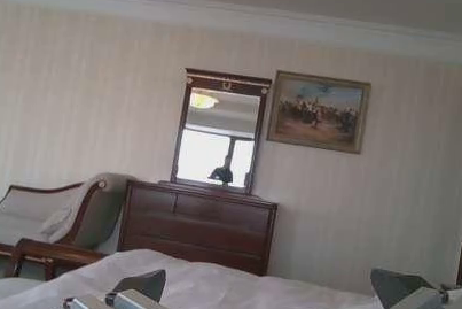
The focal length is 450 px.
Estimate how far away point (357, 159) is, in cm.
365.2
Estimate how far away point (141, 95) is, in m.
3.776
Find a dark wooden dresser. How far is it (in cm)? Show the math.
Location: (190, 223)
Edge pixels: (124, 212), (271, 238)
Apparent size = √((271 − 124)² + (238 − 212)²) = 149 px
Physical size ≈ 108.6 cm
Distance = focal length × physical size / apparent size = 450 × 108.6 / 149 = 328.0 cm
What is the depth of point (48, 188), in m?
3.780
